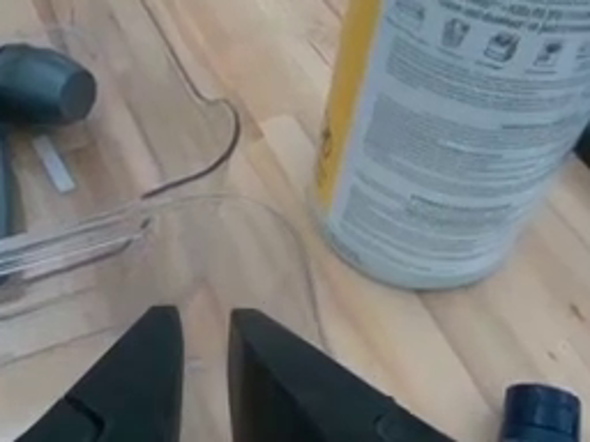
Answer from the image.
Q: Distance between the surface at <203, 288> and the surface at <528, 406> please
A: 15.1 cm
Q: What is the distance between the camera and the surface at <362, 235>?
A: 36.6 cm
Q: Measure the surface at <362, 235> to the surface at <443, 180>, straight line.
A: 6.0 cm
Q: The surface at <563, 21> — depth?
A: 25.3 cm
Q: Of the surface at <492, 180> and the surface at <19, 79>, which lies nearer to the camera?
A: the surface at <492, 180>
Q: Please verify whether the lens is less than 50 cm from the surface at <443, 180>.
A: yes
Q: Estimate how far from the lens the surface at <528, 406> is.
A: 33.1 cm
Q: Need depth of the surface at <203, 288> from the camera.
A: 37.1 cm
